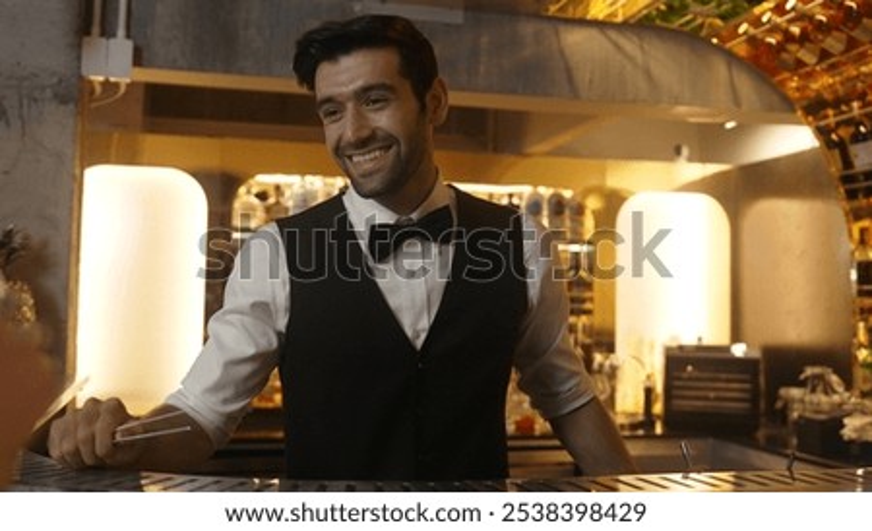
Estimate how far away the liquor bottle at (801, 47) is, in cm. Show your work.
Endpoints: (787, 27), (818, 60)
Real size ≈ 9.4 cm
Size in the image = sqrt((818 - 787)^2 + (60 - 27)^2) = 45 px
Focal length ≈ 920 px
Depth = focal length * real size / size in the image = 920 * 9.4 / 45 = 192.2 cm
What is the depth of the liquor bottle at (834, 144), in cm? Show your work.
Endpoints: (836, 122), (836, 172)
Real size ≈ 10.6 cm
Size in the image = 172 - 122 = 50 px
Depth = focal length * real size / size in the image = 920 * 10.6 / 50 = 195.0 cm
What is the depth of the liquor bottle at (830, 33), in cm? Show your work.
Endpoints: (831, 12), (832, 55)
Real size ≈ 9.1 cm
Size in the image = sqrt((832 - 831)^2 + (55 - 12)^2) = 43 px
Depth = focal length * real size / size in the image = 920 * 9.1 / 43 = 194.7 cm
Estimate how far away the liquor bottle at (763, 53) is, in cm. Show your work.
Endpoints: (747, 42), (780, 68)
Real size ≈ 7.6 cm
Size in the image = sqrt((780 - 747)^2 + (68 - 42)^2) = 42 px
Depth = focal length * real size / size in the image = 920 * 7.6 / 42 = 166.5 cm
